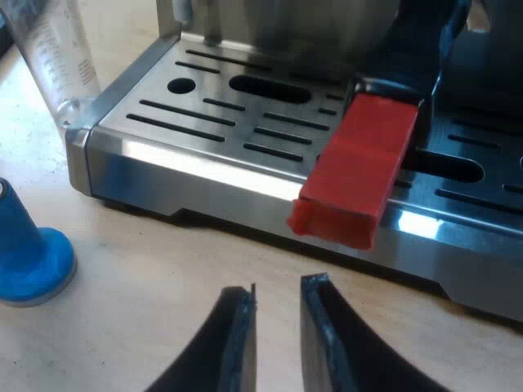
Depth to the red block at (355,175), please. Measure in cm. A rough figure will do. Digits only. 13
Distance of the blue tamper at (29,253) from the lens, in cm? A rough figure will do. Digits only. 28
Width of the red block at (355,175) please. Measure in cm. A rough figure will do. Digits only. 2
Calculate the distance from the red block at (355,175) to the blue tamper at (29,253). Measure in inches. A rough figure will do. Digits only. 8
